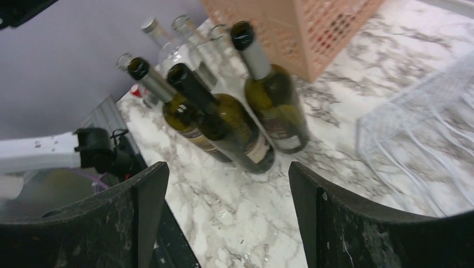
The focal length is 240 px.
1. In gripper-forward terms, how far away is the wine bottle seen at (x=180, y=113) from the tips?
17.9cm
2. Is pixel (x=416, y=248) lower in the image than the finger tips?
Yes
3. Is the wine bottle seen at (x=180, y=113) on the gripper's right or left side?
Left
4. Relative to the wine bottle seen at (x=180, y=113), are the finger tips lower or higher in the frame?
Lower
